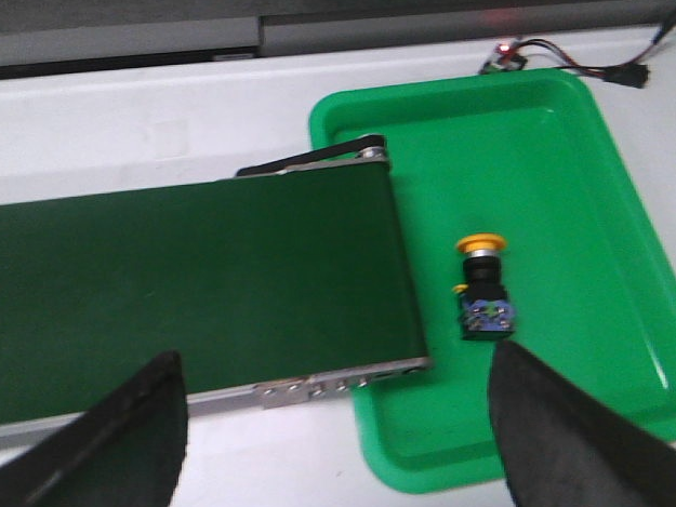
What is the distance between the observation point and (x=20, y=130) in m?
0.475

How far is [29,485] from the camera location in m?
0.066

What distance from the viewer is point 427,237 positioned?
1.455 feet

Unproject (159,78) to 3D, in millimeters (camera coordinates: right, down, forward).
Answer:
(-171, -168, 509)

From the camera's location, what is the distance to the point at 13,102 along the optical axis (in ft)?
1.601

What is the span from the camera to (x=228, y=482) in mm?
357

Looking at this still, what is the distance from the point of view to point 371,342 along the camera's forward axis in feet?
1.106

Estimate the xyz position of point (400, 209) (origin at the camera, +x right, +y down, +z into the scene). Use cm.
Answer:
(5.4, -3.8, 45.4)

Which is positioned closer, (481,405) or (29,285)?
(29,285)

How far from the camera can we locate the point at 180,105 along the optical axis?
49.7 cm

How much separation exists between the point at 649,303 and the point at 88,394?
1.302ft

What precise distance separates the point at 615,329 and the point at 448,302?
129 mm

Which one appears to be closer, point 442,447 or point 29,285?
point 29,285

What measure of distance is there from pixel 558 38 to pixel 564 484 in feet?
1.857

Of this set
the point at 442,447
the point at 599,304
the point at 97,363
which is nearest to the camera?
the point at 97,363

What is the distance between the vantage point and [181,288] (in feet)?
1.137

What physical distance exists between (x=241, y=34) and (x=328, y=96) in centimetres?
11.5

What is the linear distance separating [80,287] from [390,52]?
37.0cm

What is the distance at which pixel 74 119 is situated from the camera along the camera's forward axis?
483 mm

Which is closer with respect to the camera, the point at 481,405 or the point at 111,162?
the point at 481,405

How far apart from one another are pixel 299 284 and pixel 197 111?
234 mm

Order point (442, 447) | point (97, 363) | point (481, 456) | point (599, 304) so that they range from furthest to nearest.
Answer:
point (599, 304) → point (442, 447) → point (481, 456) → point (97, 363)

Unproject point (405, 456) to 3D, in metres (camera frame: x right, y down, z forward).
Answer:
(0.045, 0.137, 0.364)
